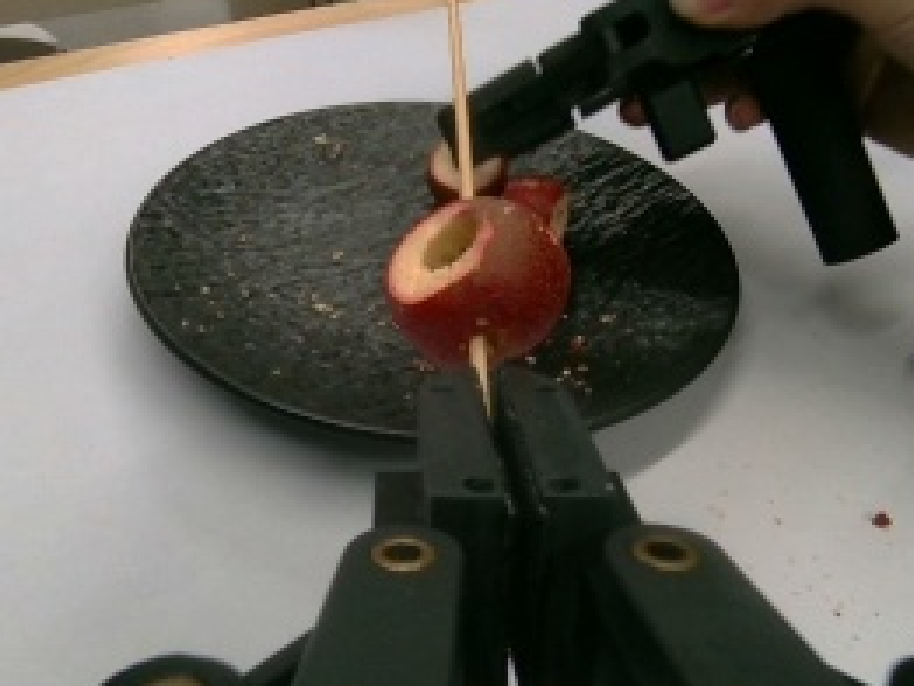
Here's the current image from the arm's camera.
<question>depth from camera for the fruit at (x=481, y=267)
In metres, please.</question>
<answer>0.142m</answer>
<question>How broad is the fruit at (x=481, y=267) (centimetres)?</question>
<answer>3.5cm</answer>
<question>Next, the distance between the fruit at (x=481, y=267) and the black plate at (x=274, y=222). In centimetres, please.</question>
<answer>15.9cm</answer>
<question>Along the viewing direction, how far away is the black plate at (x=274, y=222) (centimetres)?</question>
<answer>28.2cm</answer>
